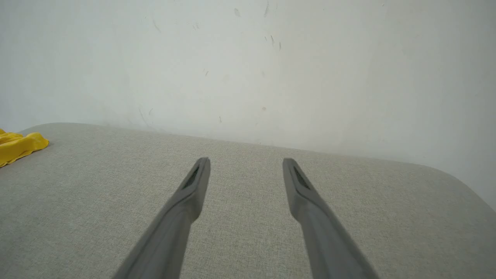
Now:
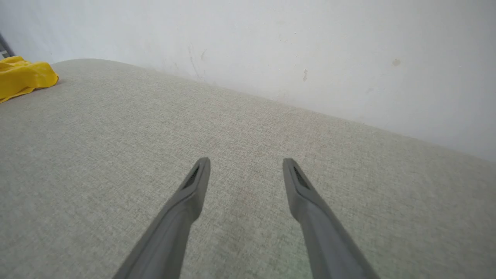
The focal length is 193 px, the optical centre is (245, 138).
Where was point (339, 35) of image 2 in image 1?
[232, 97]
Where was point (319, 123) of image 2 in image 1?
[224, 145]
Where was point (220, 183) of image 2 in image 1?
[173, 178]
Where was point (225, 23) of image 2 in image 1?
[165, 93]
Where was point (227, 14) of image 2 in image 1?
[166, 87]
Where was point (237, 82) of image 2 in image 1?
[179, 128]
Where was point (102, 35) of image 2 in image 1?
[57, 102]
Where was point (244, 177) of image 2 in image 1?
[184, 174]
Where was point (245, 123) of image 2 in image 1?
[184, 151]
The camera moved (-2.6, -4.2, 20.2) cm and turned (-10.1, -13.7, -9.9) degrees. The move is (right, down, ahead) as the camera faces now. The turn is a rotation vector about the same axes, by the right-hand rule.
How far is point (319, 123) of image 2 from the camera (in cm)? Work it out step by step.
Match in image 1: (224, 145)
Lens distortion: small
Corrected for the turn = (224, 145) rotated by (10.1, 13.7, 9.9) degrees = (272, 111)
Disparity in x = 272 − 319 = -47 px
Pixels from centre = 272 − 245 = 27 px
Depth = (focal length × move right − pixels from centre × move ahead) ÷ disparity = (193 × (-2.6) − 27 × 20.2) ÷ (-47) = (-501.8 − 545.4) ÷ (-47) = -1047.2 ÷ (-47) = 22.3 cm
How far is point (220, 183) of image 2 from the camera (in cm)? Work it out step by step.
Match in image 1: (173, 178)
Lens distortion: small
Corrected for the turn = (173, 178) rotated by (10.1, 13.7, 9.9) degrees = (220, 134)
Disparity in y = 134 − 183 = -49 px
Pixels from centre = 134 − 138 = -4 px
Depth = (focal length × move down − pixels from centre × move ahead) ÷ disparity = (193 × (-4.2) − (-4) × 20.2) ÷ (-49) = (-810.6 − (-80.8)) ÷ (-49) = -729.8 ÷ (-49) = 14.9 cm
